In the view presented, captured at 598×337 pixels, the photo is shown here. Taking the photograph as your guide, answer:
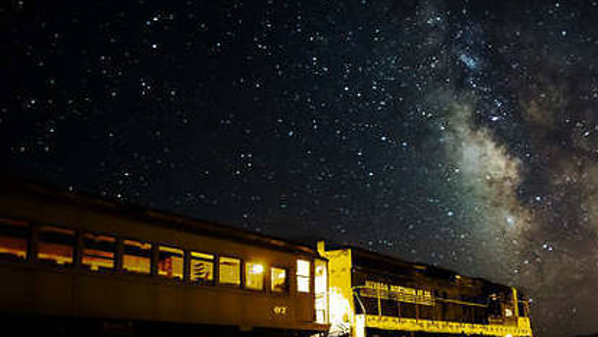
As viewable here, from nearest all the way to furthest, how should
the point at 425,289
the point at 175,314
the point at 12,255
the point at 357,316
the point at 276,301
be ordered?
the point at 12,255, the point at 175,314, the point at 276,301, the point at 357,316, the point at 425,289

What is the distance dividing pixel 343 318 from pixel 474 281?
11.6m

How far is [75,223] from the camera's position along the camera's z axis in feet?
37.8

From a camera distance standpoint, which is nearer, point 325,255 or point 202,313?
point 202,313

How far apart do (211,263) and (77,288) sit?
11.3 ft

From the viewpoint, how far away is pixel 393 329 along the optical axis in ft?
69.5

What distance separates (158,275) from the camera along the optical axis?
12.5 metres

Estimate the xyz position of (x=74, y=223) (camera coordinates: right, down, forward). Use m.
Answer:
(-4.43, 1.10, 11.51)

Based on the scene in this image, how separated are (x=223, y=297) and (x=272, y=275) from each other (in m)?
2.00

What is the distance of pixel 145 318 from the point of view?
39.6 ft

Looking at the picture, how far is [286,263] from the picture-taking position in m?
15.8

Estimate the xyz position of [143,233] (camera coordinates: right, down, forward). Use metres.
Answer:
(-3.37, 1.43, 12.57)

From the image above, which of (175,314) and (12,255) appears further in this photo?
(175,314)

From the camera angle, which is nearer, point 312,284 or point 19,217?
point 19,217

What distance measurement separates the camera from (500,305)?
30505mm

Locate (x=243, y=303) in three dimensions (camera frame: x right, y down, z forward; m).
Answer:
(-1.36, 3.36, 14.08)

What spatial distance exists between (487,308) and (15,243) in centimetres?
2478

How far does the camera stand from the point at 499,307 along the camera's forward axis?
3034cm

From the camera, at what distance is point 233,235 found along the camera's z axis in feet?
47.1

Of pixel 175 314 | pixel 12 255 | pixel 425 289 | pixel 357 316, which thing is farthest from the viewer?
pixel 425 289

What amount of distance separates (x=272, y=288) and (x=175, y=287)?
318cm

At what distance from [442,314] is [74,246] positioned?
60.6 feet

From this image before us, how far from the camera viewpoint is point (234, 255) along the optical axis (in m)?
14.3
